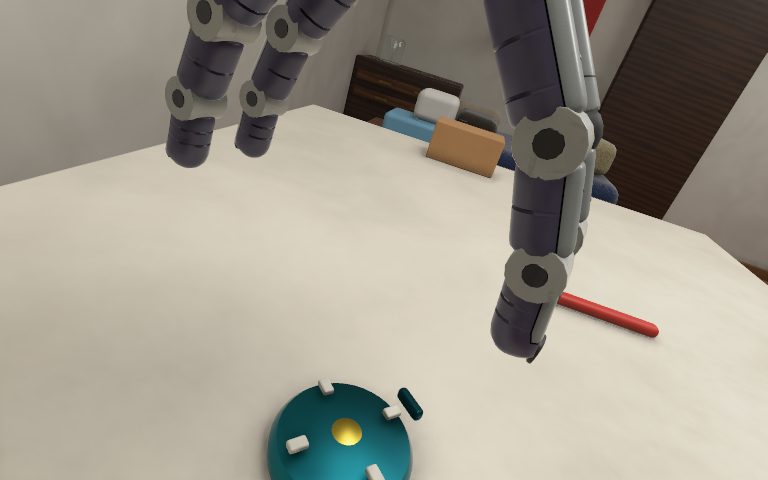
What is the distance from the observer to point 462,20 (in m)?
3.728

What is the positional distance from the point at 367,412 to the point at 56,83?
48.36 inches

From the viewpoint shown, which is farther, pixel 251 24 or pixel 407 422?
pixel 407 422

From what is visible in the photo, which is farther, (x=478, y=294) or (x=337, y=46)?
(x=337, y=46)

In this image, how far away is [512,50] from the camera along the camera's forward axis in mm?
155

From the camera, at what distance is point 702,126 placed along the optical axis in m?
3.511

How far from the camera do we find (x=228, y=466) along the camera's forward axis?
1.071 feet

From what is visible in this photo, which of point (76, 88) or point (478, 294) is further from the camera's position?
point (76, 88)

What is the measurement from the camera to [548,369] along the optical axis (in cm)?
54.5

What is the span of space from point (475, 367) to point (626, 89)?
385.6 centimetres

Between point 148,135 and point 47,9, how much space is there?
503mm

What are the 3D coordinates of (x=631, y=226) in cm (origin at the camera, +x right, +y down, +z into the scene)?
(75.8, -4.1, 128.5)

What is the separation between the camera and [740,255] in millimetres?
3965

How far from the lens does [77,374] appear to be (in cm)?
36.0

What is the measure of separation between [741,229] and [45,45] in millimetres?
5032

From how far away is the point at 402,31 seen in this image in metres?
3.871

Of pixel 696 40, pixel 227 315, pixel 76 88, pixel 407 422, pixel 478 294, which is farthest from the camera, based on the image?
pixel 696 40

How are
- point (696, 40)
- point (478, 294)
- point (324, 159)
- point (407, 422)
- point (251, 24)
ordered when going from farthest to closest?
point (696, 40) > point (324, 159) > point (478, 294) > point (407, 422) > point (251, 24)

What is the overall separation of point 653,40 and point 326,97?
104.36 inches

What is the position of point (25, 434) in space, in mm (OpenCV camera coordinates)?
(-262, 142, 307)

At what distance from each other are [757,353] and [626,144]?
3.445 metres

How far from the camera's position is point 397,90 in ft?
11.237

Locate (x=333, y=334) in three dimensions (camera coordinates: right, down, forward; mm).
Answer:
(-59, 111, 492)
